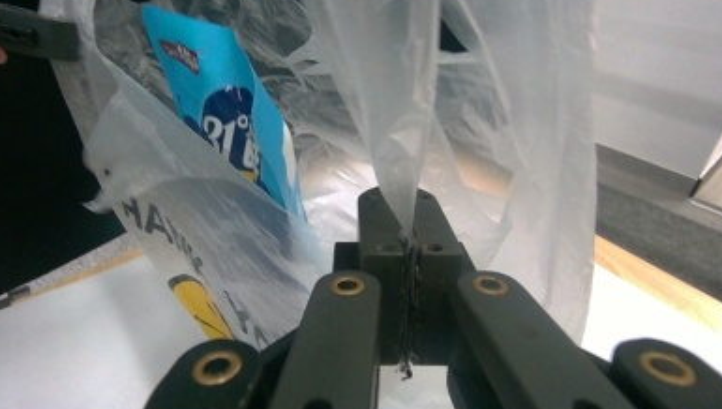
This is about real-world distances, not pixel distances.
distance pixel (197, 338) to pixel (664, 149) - 1699 mm
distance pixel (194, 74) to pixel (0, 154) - 1032 mm
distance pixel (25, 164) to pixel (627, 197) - 1834 mm
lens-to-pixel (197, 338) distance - 351 mm
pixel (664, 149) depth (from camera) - 1467 mm
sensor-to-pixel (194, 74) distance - 206 mm
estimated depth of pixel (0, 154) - 922 mm
